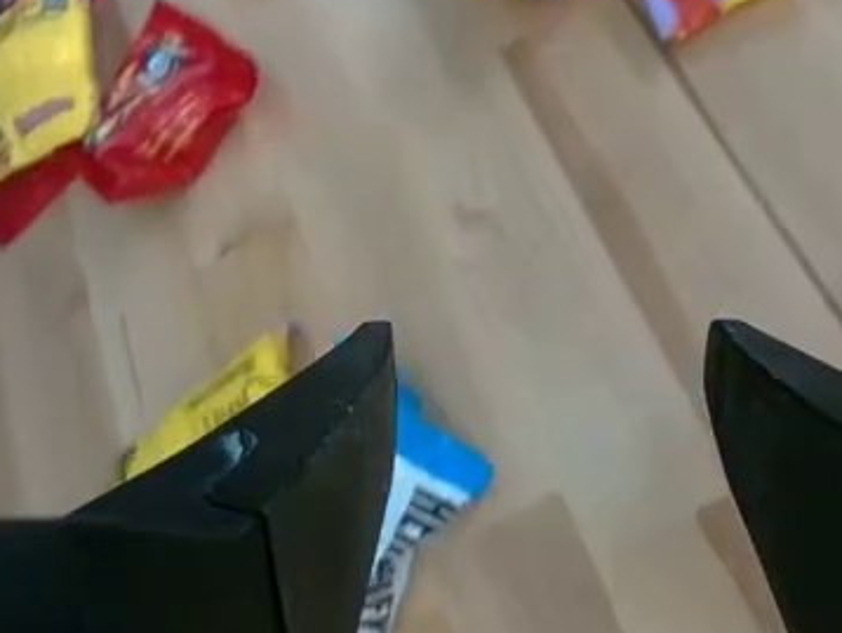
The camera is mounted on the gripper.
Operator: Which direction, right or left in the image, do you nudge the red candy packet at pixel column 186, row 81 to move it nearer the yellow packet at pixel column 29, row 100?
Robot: Left.
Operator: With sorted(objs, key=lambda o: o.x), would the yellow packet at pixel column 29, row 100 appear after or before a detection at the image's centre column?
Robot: Before.
